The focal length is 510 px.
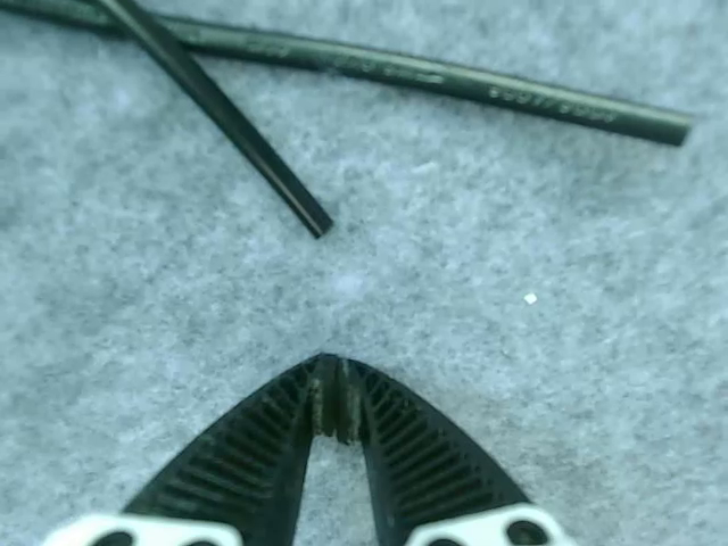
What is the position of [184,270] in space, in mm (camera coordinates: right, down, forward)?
(-39, -1, 105)

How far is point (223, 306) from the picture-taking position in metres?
0.109

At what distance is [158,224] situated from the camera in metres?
0.101

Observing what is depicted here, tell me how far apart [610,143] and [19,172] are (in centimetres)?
10.8

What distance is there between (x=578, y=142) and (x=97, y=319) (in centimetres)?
10.3

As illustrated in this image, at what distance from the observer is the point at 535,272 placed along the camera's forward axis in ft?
0.331

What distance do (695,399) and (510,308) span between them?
1.96 inches

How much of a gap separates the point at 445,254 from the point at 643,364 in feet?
0.166

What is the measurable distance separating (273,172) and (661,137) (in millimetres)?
64

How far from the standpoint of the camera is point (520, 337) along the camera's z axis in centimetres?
10.7

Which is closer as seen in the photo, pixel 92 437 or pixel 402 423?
pixel 402 423

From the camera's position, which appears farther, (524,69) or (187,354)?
(187,354)

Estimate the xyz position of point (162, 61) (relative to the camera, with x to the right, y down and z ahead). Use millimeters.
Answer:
(-34, -34, 82)

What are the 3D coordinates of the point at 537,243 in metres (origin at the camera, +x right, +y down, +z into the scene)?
(0.031, -0.006, 0.098)

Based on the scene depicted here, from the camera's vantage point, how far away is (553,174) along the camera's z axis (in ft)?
0.305

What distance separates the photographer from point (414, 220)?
0.099 meters

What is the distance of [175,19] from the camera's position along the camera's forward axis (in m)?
0.084

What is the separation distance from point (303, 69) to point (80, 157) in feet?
0.147

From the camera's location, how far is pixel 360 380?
0.353ft

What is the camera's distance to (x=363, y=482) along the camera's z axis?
0.413 ft

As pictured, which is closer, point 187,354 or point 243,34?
point 243,34
